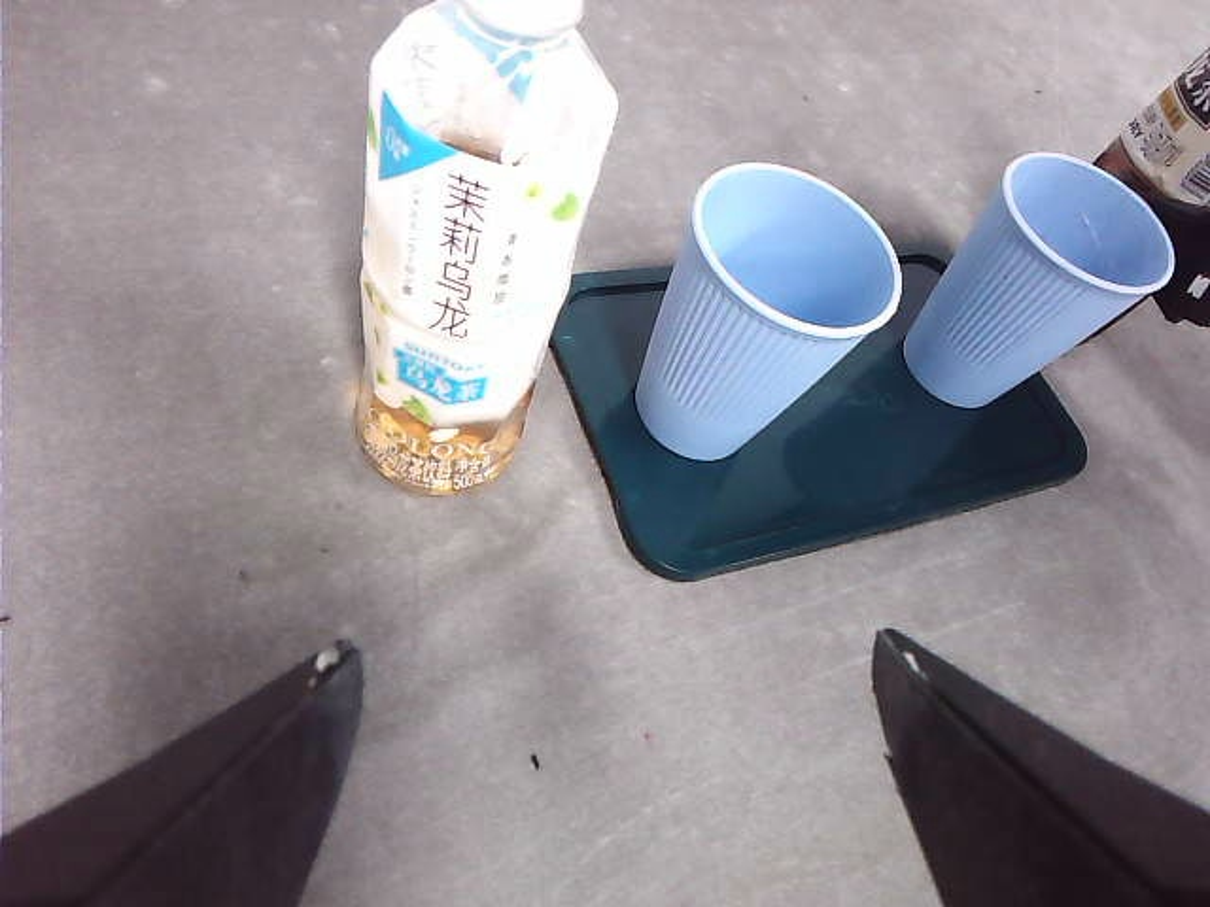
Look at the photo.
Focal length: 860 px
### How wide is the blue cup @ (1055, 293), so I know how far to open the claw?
roughly 7.7 centimetres

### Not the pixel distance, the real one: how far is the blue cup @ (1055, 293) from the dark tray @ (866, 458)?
roughly 11.1 centimetres

